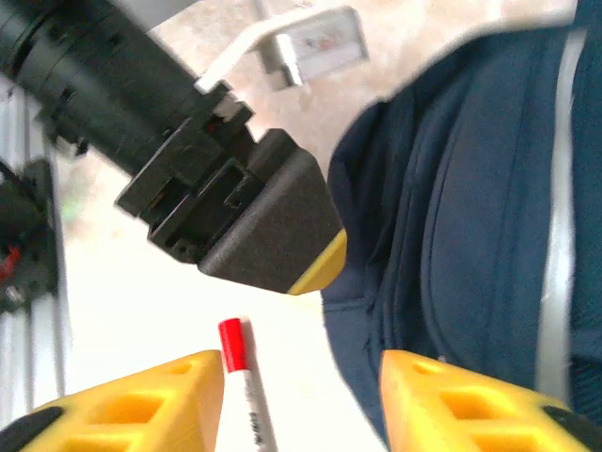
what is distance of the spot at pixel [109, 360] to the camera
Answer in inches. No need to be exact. roughly 12 inches
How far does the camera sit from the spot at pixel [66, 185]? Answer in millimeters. roughly 426 millimeters
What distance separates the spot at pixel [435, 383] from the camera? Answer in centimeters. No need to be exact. roughly 7 centimeters
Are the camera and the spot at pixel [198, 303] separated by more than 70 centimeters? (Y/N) N
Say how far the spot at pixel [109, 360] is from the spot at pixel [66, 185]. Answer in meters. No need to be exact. roughly 0.23 meters
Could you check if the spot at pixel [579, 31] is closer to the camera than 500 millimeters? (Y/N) Y
